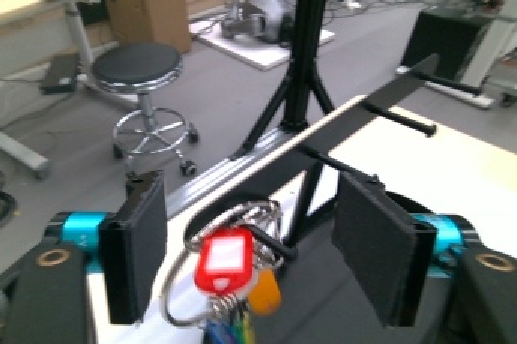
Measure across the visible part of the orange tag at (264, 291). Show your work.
True size ~ 2.2 cm
Edge pixels: (248, 297), (277, 288)
Size in pixels = sqrt((277 - 248)**2 + (297 - 288)**2) = 30 px
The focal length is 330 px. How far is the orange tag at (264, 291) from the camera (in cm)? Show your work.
Distance = focal length * true size / size in pixels = 330 * 2.2 / 30 = 24.2 cm
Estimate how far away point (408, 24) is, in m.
2.431
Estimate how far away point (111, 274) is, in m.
0.076
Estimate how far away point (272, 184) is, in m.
0.178
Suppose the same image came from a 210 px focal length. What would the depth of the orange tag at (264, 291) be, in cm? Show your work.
Distance = focal length * true size / size in pixels = 210 * 2.2 / 30 = 15.4 cm
